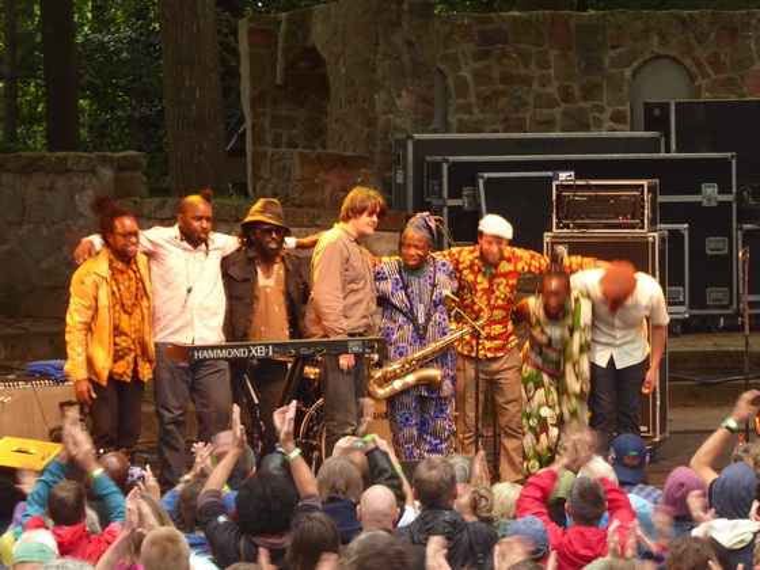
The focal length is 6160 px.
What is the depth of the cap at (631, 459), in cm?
2950.0
